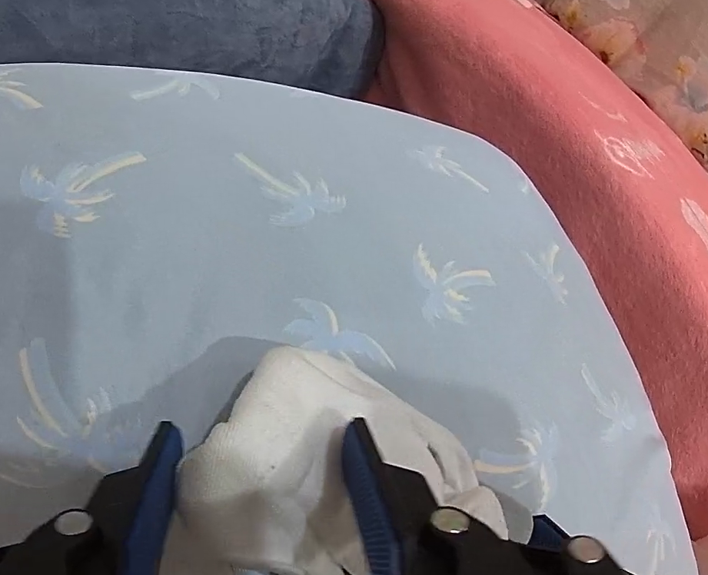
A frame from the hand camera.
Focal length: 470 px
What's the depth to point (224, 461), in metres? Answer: 0.093 meters
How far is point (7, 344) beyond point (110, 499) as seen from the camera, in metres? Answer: 0.036 meters
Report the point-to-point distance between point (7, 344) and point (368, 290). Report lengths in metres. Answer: 0.132 meters
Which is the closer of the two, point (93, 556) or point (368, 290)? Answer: point (93, 556)
